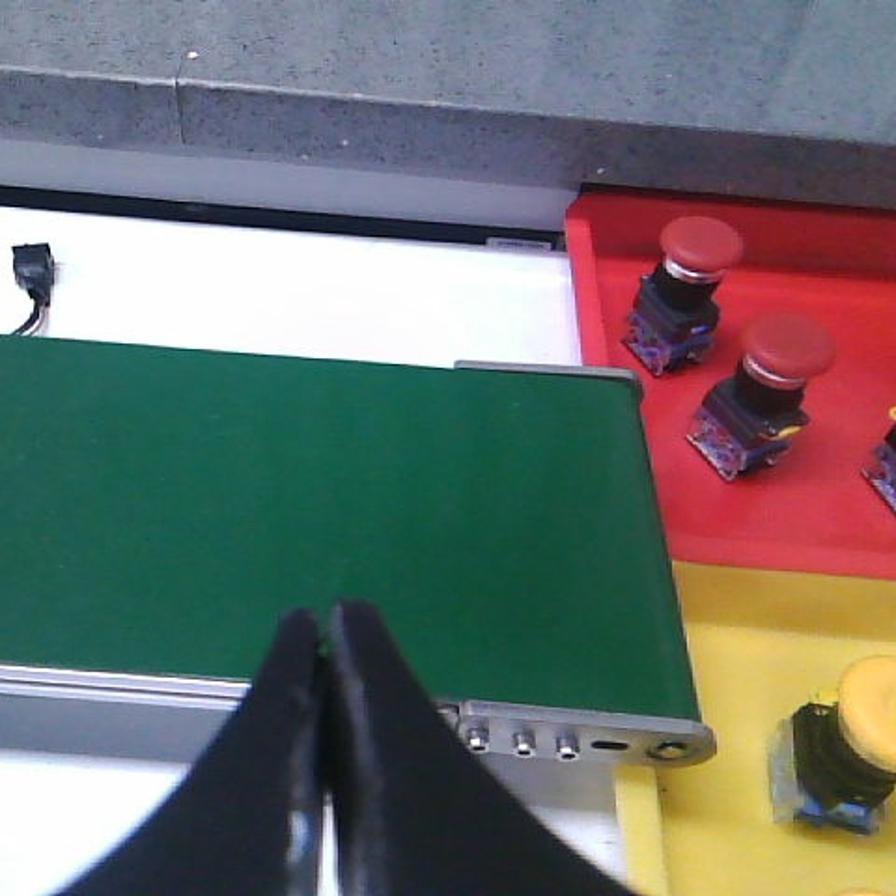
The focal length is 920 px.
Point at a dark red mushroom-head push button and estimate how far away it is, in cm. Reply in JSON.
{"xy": [674, 312], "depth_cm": 45.5}
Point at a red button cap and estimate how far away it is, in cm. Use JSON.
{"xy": [704, 243], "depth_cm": 43.1}
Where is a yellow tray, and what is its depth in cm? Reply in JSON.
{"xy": [773, 635], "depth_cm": 38.4}
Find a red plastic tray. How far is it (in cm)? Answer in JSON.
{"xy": [844, 266], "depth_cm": 52.8}
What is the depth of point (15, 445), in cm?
35.7
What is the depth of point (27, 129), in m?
0.514
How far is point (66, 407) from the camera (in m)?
0.370
